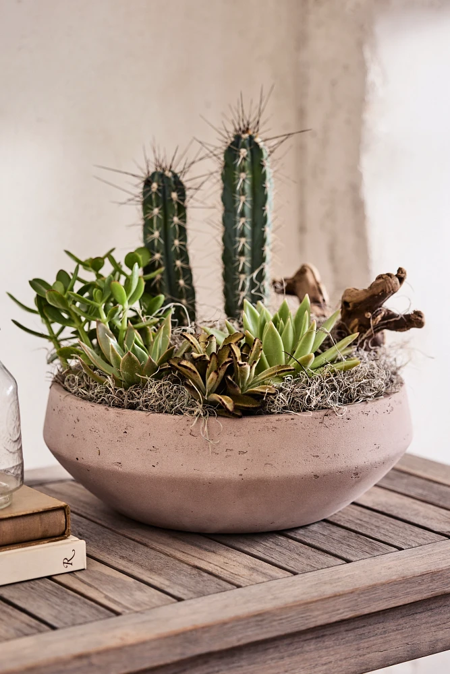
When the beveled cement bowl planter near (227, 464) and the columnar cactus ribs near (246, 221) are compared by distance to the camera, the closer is the beveled cement bowl planter.
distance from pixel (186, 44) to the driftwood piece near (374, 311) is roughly 0.69 m
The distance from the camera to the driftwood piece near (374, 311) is 1.29 m.
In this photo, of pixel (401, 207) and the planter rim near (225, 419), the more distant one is pixel (401, 207).
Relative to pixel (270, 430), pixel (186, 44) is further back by 0.68 m.
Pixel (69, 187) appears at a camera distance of 1.71 m.
